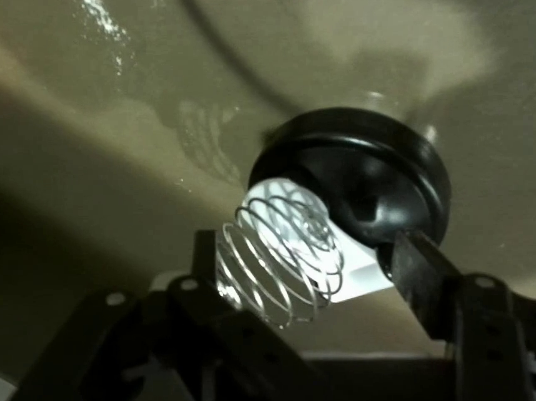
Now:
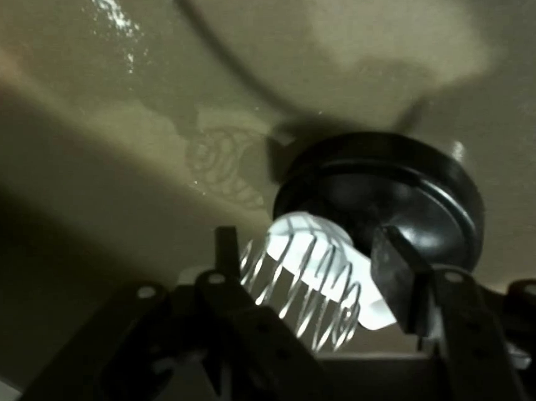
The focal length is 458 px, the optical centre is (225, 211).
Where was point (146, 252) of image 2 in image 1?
[136, 249]
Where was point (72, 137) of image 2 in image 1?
[65, 137]
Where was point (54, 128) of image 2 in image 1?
[47, 128]
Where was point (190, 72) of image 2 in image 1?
[175, 74]
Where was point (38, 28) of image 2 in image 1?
[32, 32]
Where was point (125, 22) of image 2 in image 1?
[113, 27]
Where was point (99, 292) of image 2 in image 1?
[91, 289]
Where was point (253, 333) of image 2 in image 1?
on the gripper
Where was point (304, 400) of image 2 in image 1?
on the gripper
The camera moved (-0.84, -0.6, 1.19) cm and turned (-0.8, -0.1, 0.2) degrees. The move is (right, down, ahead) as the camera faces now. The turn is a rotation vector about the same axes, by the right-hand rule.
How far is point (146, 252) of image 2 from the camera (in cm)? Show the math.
Match in image 1: (136, 249)
Lens distortion: small
With the camera's turn undone = (136, 249) rotated by (0.8, 0.1, -0.2) degrees = (137, 243)
Disparity in x = 137 - 146 = -9 px, too small to triangulate
Depth by eye ≈ 34.1 cm
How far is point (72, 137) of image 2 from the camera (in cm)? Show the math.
Match in image 1: (65, 137)
Lens distortion: small
With the camera's turn undone = (65, 137) rotated by (0.8, 0.1, -0.2) degrees = (65, 131)
Disparity in x = 65 - 72 = -7 px, too small to triangulate
Depth by eye ≈ 28.4 cm
